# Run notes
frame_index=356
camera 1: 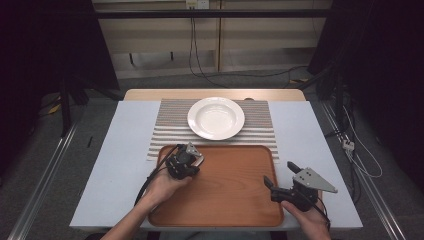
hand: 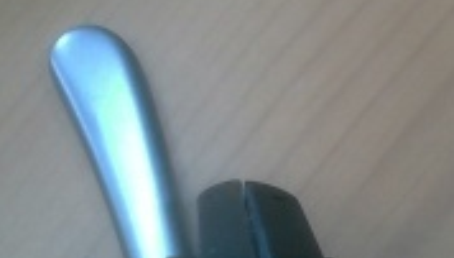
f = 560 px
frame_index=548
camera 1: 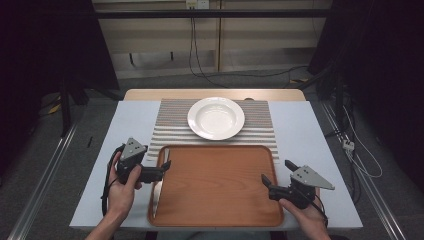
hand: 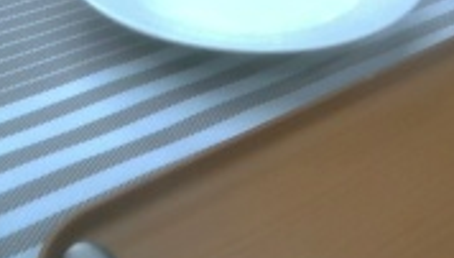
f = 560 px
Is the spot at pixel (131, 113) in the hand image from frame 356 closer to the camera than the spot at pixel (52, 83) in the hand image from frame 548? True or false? true
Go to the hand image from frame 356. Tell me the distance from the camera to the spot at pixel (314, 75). about 0.126 m
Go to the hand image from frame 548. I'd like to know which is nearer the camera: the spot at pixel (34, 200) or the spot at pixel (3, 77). the spot at pixel (34, 200)
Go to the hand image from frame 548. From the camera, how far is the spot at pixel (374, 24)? about 0.293 m
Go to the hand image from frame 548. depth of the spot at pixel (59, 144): about 0.258 m
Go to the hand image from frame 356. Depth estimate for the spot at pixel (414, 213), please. about 0.117 m
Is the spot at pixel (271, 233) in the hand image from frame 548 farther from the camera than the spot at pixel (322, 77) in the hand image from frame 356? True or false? true
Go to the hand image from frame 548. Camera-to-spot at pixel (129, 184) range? about 0.224 m
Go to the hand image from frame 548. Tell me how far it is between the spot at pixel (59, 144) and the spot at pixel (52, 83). about 0.047 m
